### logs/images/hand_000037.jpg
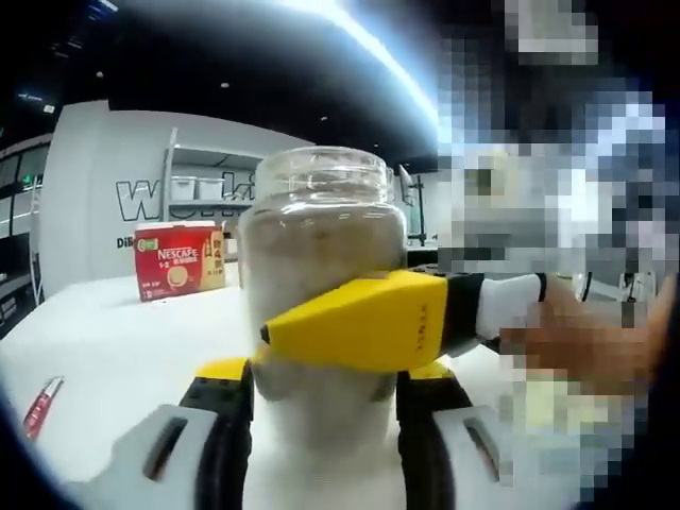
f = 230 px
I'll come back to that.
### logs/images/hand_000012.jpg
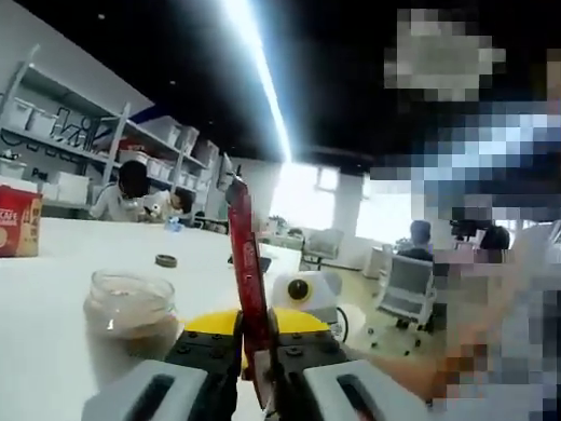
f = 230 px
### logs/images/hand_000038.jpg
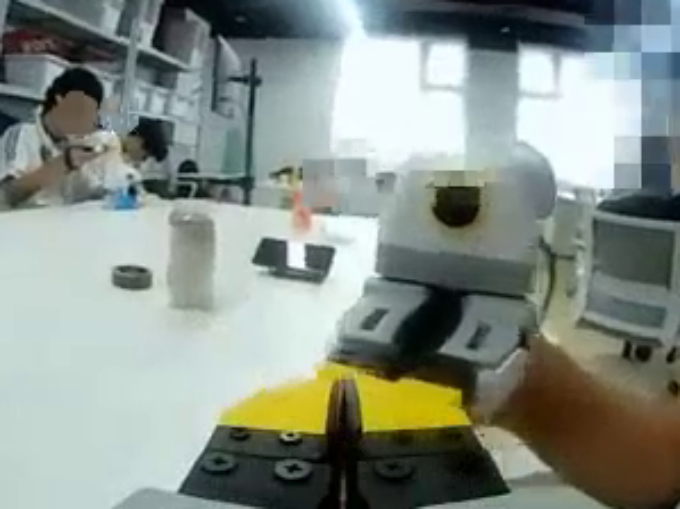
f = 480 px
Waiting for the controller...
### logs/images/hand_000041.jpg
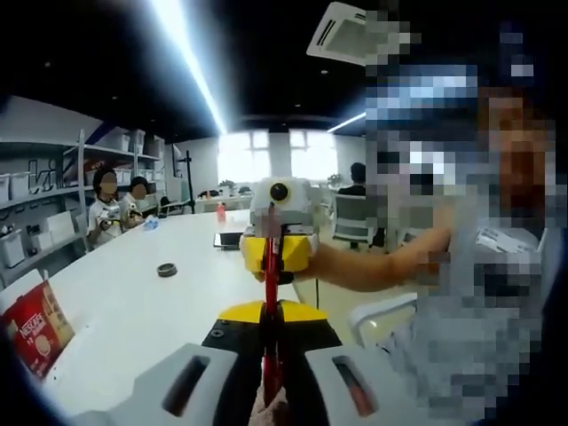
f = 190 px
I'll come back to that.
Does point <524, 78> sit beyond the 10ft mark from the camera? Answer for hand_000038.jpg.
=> yes
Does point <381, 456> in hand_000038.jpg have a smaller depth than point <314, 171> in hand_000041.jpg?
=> yes
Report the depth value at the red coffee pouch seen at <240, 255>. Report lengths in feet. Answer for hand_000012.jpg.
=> 0.4
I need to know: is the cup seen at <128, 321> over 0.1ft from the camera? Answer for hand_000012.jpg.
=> yes
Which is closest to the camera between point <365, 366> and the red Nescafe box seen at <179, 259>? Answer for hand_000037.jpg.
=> point <365, 366>
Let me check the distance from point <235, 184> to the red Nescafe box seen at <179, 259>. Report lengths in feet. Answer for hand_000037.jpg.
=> 8.5
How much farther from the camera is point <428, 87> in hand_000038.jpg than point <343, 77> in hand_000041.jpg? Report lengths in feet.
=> 7.4
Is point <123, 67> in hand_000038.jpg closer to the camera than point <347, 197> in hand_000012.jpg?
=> yes
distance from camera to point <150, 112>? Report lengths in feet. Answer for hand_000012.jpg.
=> 10.3
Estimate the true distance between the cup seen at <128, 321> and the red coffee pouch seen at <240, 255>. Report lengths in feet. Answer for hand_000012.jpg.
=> 0.3
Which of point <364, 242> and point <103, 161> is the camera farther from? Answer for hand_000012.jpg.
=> point <364, 242>
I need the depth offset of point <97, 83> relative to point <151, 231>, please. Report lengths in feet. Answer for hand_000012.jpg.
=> 2.1
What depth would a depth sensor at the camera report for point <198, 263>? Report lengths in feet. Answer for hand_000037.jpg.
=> 1.7
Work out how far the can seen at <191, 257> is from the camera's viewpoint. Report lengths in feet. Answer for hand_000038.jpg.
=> 2.3
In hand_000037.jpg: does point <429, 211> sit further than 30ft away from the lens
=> no
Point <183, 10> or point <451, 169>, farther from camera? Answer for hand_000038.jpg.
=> point <183, 10>
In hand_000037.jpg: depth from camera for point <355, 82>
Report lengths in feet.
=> 6.6
